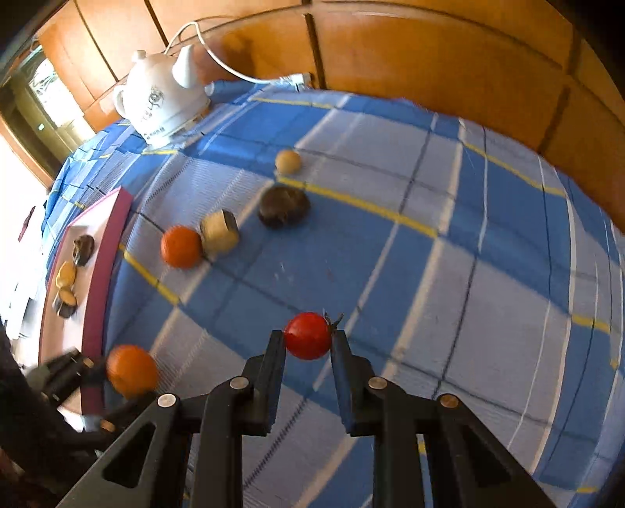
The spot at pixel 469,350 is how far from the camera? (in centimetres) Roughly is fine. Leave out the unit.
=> 14
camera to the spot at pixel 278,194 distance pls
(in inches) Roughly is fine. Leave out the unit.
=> 8
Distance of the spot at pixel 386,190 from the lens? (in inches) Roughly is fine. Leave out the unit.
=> 8
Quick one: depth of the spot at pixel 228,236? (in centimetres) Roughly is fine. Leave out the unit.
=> 18
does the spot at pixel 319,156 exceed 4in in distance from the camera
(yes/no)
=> yes
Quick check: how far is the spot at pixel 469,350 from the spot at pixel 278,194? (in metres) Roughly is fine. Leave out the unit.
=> 0.19
